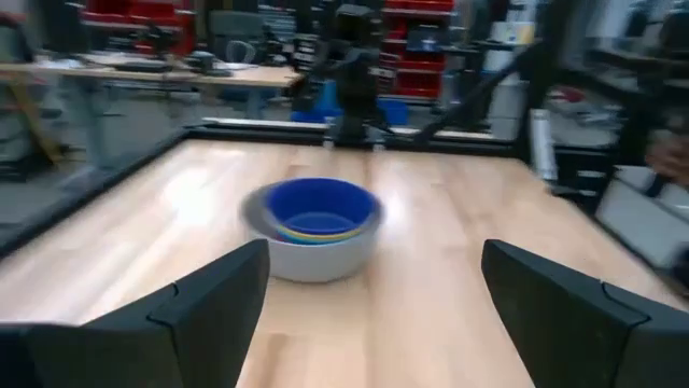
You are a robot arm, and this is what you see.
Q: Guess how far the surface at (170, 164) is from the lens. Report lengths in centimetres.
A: I'd say 63.8 centimetres.
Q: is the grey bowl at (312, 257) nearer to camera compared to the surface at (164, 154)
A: Yes.
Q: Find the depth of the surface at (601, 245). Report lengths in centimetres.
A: About 47.1 centimetres.
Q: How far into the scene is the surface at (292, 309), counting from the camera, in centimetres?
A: 33.3 centimetres or so.
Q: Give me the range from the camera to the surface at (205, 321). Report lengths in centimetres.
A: Approximately 6.7 centimetres.
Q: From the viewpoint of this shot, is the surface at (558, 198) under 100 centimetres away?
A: Yes.
